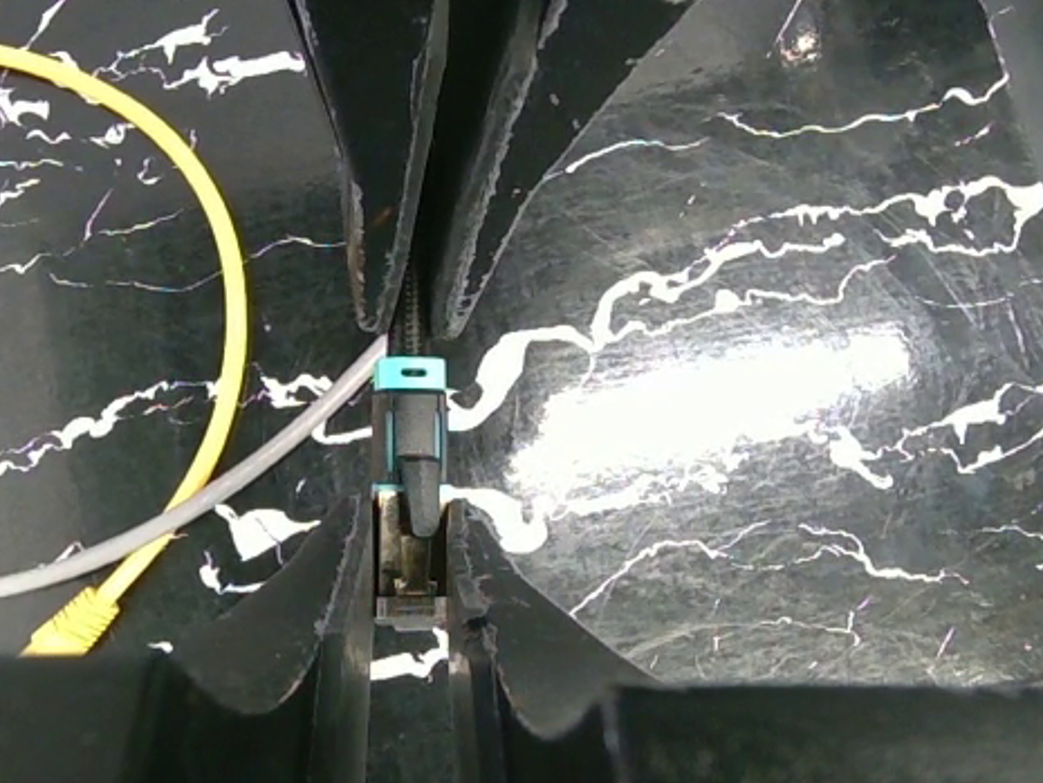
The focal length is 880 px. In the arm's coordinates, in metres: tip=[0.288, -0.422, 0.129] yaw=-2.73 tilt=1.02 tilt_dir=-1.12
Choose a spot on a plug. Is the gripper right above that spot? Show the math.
Plug: at (411, 458)
Spot straight below the gripper: (413, 529)
Offset right in the image ~ 0.000 m
Offset up in the image ~ 0.011 m
Image right, in the arm's axes = (cos(yaw), sin(yaw)) = (cos(-2.73), sin(-2.73)) = (-0.916, -0.400)
Image up, in the arm's axes = (-sin(yaw), cos(yaw)) = (0.400, -0.916)
Move = offset right * image right + offset up * image up = 0.000 * (-0.916, -0.400) + 0.011 * (0.400, -0.916) = (0.004, -0.010) m
Goal = tip + move = (0.288, -0.422) + (0.004, -0.010) = (0.292, -0.432) m
Distance to move = sqrt(0.004**2 + (-0.010)**2) = 0.011 m
Lined up (within 0.02 m)? 0.011 < 0.02, so yes
